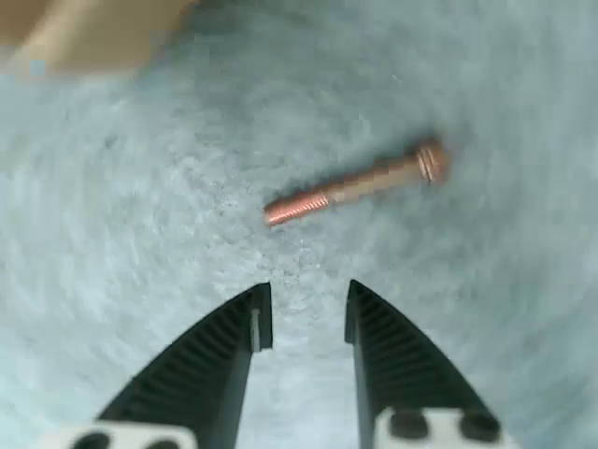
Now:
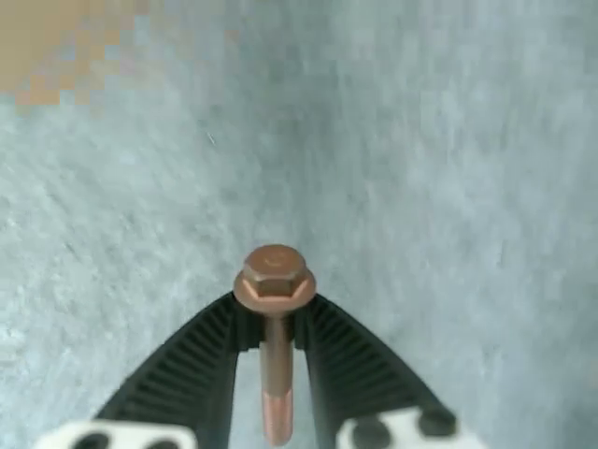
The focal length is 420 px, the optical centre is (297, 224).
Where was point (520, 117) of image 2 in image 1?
out of view
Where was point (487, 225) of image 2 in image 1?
out of view
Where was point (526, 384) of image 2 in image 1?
out of view
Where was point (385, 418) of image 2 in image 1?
on the gripper
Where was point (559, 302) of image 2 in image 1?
out of view
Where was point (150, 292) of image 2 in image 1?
[318, 268]
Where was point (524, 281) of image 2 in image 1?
out of view
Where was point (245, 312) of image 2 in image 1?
on the gripper
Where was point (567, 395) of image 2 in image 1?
out of view
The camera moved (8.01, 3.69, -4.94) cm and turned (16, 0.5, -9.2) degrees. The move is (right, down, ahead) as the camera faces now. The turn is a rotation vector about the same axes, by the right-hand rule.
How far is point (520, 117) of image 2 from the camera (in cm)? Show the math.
In image 1: out of view, so can't triangulate
Estimated depth ≈ 21.0 cm
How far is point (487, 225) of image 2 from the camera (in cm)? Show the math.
In image 1: out of view, so can't triangulate
Estimated depth ≈ 21.6 cm
